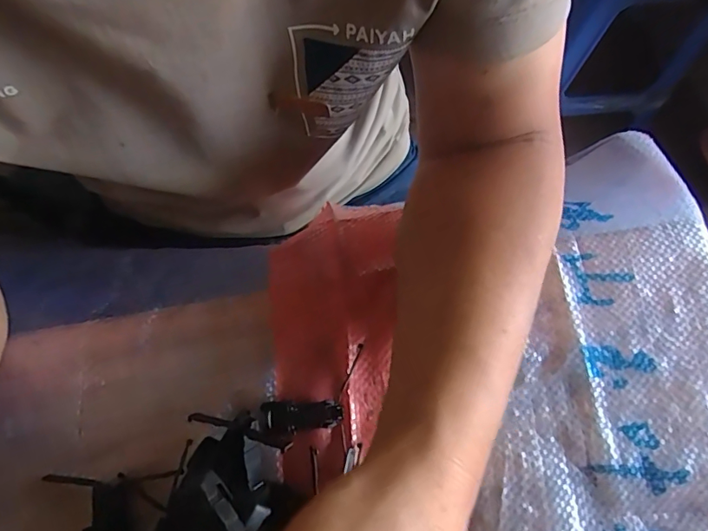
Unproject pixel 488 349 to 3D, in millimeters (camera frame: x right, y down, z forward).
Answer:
(56, 35, 201)

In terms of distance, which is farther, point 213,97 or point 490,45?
point 213,97

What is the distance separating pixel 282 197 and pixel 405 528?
30.0cm

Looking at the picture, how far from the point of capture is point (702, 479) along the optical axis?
0.283m

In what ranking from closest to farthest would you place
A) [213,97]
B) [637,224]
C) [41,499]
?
[213,97] → [41,499] → [637,224]

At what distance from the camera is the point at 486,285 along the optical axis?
0.224m

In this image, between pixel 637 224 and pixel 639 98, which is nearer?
pixel 637 224

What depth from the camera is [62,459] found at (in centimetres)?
29.4

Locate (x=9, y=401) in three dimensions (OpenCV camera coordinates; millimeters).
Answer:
(-217, 86, 307)

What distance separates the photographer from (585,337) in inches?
12.07

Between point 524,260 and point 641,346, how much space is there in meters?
0.130

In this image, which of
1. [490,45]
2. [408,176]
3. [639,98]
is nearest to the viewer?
[490,45]

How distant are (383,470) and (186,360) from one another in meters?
0.181

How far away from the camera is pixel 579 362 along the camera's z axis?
30.2 centimetres

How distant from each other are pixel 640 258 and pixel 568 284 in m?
0.054

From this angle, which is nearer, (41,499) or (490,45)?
(490,45)

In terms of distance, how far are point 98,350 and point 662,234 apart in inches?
14.84

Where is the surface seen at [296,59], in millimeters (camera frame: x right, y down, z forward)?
(-31, -111, 263)

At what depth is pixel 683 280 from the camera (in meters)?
0.318

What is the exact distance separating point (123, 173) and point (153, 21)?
13.3 centimetres

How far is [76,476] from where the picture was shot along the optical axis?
11.36 inches

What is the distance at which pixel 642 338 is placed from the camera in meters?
0.308

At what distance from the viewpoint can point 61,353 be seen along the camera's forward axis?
31.0 cm
